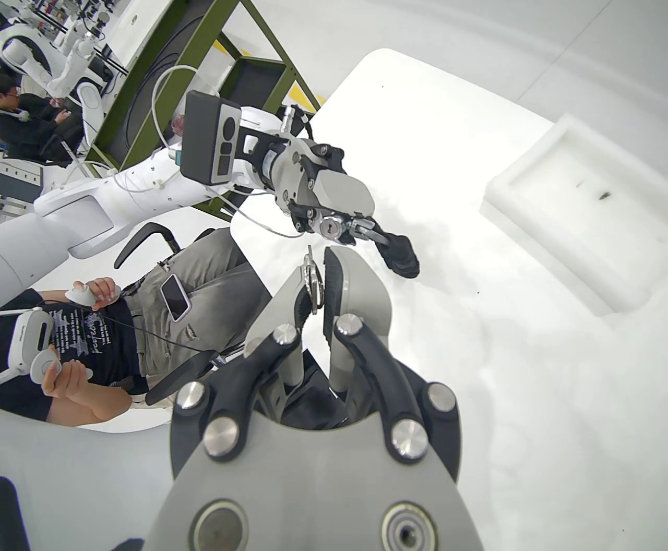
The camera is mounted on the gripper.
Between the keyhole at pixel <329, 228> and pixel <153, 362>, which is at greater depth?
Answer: Pixel <153, 362> is deeper.
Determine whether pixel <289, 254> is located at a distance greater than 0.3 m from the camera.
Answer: Yep.
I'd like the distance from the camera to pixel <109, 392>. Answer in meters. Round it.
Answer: Around 0.66 m.
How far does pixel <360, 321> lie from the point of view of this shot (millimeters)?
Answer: Maybe 86 mm.
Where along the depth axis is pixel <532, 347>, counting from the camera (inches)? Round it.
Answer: Roughly 14 in from the viewpoint.
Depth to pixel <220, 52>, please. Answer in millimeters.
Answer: Maybe 1994 mm.
